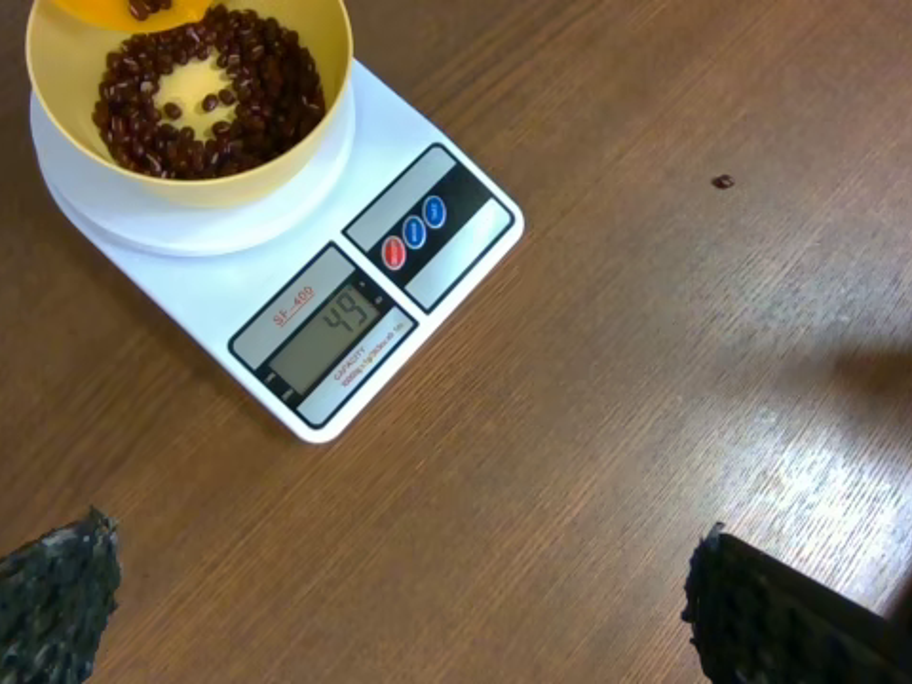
Q: Which direction along each gripper axis, and how far, to get the fingertips on the bowl at x=67, y=46 in mm?
A: left: 136, up: 71, forward: 196
Q: My fingers vs the scale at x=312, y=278: how far apart, left to right in mm?
A: left: 45
Q: How far to go forward till I'm level with the scale in mm? Leave out the unit.
A: 194
